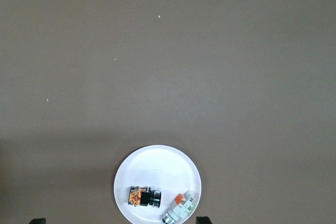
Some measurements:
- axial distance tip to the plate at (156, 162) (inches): 14.8
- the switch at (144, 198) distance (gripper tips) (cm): 36.6
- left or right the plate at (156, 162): right
